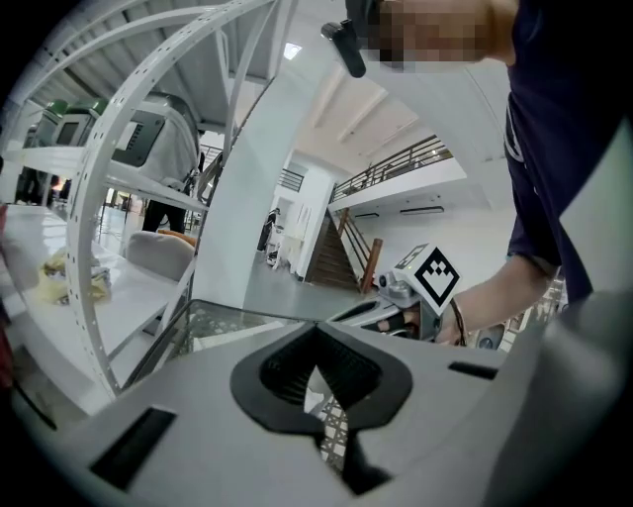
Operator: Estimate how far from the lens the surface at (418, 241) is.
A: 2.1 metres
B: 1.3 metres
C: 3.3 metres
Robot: C
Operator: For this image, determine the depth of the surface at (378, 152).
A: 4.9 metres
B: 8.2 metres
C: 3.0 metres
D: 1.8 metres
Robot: A
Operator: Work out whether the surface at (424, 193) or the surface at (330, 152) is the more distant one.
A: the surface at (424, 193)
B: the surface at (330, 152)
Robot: B
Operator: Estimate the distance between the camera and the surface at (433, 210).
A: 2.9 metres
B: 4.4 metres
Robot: A
